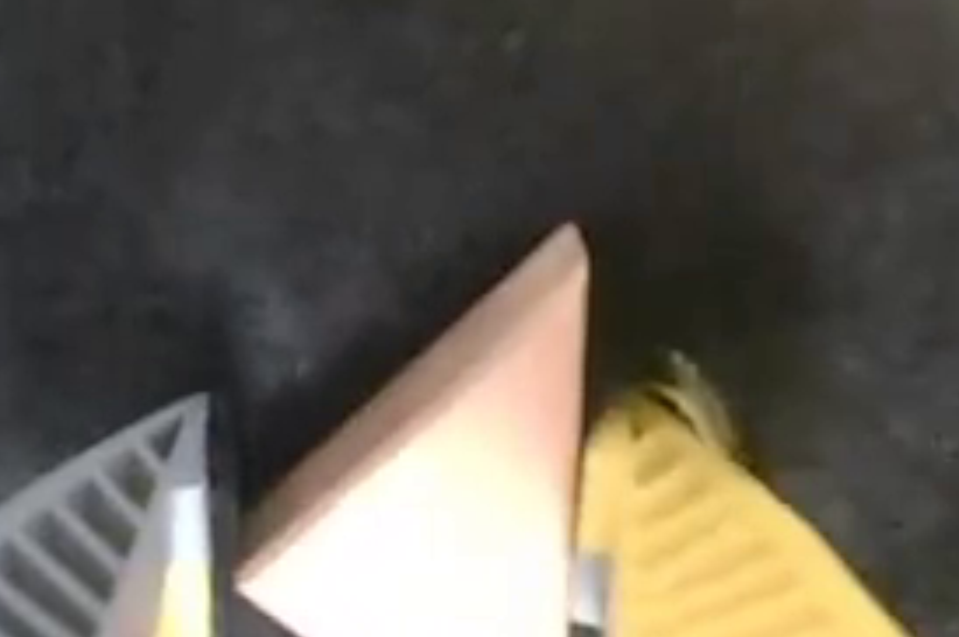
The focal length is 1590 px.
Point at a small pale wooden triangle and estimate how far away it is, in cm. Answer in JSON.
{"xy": [432, 593], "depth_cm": 11.5}
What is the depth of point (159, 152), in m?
0.107
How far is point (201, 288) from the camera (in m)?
0.112
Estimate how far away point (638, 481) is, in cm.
10.9
